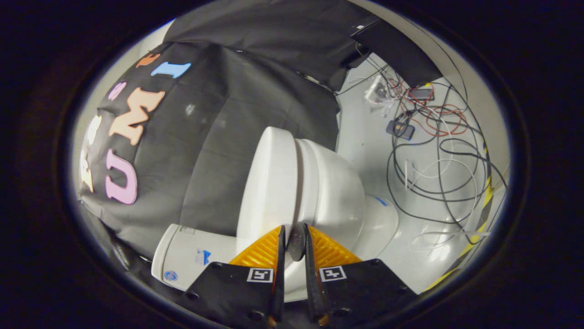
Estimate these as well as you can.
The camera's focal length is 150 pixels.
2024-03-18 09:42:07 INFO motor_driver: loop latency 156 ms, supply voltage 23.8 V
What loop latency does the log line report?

156 ms

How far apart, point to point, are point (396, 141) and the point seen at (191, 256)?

809 mm

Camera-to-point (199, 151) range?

579 mm

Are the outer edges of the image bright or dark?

Dark, almost black

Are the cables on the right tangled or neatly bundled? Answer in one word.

Tangled

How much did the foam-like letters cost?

Can't tell from the photo

